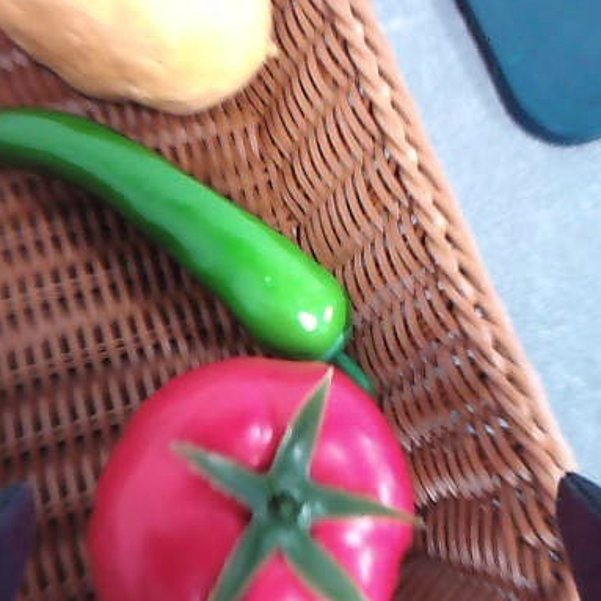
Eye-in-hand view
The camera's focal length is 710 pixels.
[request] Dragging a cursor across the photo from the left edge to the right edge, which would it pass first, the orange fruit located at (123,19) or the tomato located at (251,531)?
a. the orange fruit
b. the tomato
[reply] a
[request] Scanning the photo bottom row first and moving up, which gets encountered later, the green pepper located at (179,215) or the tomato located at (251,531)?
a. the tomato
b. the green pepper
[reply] b
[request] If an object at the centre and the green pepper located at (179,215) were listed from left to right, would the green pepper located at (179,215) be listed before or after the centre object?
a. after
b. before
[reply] b
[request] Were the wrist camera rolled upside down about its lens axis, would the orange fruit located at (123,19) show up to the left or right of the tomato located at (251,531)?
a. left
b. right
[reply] b
